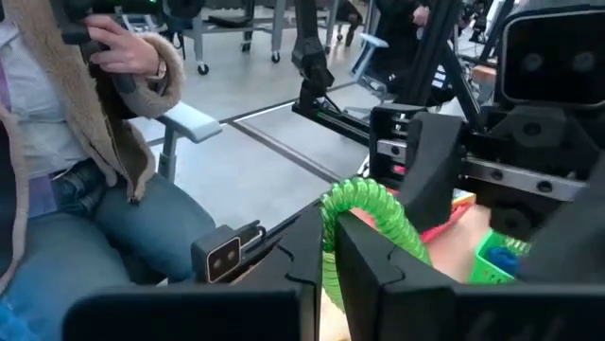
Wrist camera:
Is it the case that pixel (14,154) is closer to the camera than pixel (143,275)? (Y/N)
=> Y
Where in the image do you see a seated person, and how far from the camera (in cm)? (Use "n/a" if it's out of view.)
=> (65,180), 58.5 cm
